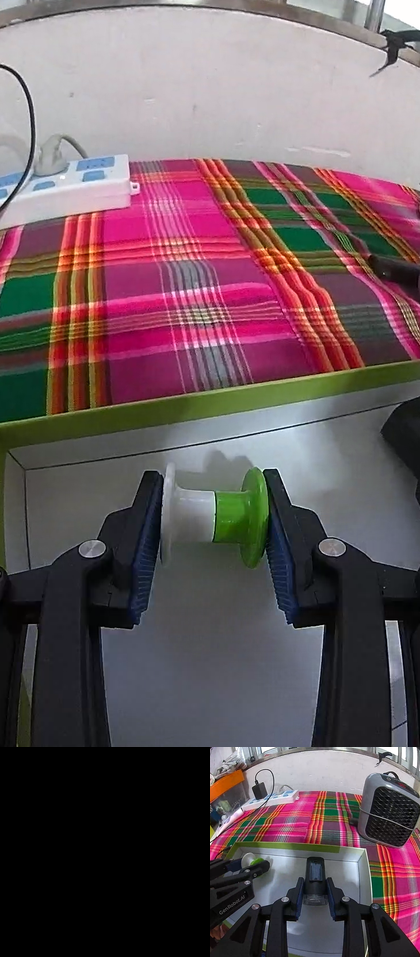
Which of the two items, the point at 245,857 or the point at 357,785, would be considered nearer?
the point at 245,857

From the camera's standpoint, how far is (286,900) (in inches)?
2.81

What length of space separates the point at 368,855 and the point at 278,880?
157 mm

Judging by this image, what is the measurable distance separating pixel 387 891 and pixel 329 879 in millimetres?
102

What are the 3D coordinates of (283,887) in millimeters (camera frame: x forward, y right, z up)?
(134, -46, -51)

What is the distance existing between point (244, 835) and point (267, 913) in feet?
0.78

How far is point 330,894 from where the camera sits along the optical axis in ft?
0.28

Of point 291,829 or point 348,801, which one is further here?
point 348,801

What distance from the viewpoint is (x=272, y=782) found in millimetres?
379

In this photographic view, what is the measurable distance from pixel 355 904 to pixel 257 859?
0.14 metres

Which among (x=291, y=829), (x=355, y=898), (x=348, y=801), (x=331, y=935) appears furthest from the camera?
(x=348, y=801)

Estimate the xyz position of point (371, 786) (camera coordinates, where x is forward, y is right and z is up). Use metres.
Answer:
(0.105, 0.082, 0.096)

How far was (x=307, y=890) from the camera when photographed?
0.10 metres

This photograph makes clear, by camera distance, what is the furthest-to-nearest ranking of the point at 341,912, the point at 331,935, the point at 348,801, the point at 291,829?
the point at 348,801, the point at 291,829, the point at 331,935, the point at 341,912

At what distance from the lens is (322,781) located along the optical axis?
0.36 meters

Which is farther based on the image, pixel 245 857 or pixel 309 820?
pixel 309 820

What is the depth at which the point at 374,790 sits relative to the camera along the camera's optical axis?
0.10 m

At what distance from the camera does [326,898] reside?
0.326 feet

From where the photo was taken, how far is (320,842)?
7.13 inches

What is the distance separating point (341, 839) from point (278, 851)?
116 millimetres

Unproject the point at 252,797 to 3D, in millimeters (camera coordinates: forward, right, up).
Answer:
(447, -377, 335)

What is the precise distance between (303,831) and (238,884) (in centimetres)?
15.9

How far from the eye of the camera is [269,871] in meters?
0.15
